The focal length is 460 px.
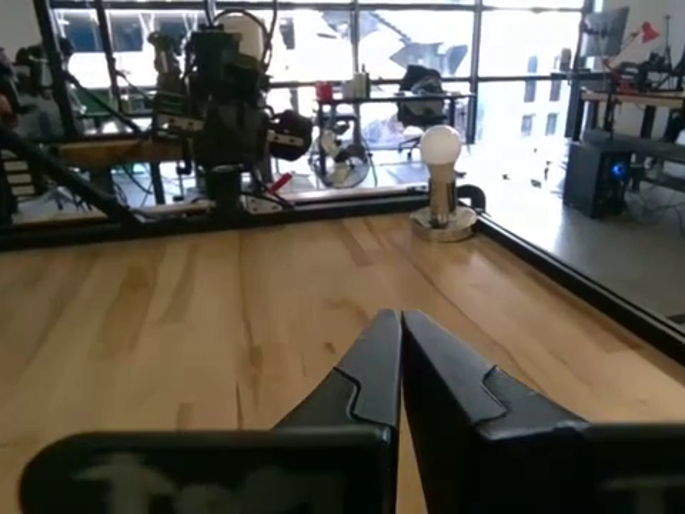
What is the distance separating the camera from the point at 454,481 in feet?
0.220

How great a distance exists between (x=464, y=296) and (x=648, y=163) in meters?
3.642

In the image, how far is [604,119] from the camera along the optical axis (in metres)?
3.524

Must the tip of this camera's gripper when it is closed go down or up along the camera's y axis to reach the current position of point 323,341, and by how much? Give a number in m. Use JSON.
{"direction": "down", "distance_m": 0.061}

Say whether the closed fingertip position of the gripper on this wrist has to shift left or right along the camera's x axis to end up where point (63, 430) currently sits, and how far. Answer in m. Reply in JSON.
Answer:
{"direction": "left", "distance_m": 0.214}

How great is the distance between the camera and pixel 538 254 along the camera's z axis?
1.859 ft

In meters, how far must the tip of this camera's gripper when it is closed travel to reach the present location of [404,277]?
0.447

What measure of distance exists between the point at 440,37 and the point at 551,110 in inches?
52.54

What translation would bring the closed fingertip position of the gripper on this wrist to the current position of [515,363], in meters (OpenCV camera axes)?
(0.132, 0.072, 0.278)

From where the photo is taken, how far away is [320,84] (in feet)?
14.596

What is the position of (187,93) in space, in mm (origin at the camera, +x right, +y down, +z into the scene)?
(-186, -197, 566)

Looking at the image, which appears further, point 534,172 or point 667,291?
point 534,172

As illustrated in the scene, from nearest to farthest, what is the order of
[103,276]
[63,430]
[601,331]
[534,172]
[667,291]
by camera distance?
[63,430] < [601,331] < [103,276] < [667,291] < [534,172]

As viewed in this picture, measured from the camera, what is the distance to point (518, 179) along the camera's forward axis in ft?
14.404

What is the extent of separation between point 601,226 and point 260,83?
3.248 meters

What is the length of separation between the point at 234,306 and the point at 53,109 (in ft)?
5.458

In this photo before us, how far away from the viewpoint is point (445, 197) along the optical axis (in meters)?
0.662

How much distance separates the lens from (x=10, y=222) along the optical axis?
0.740 m

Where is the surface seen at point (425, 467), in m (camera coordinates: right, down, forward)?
(0.015, 0.038, 0.084)

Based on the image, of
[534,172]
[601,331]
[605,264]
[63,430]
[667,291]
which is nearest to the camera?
[63,430]

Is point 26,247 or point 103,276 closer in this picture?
point 103,276

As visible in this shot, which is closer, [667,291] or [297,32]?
[667,291]

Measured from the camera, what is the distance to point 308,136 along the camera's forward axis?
0.592 metres

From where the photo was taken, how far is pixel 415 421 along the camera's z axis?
0.295 feet

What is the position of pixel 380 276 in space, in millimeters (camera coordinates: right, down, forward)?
(46, 23, 559)

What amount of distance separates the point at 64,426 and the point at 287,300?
0.766 ft

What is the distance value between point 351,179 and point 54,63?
8.553 feet
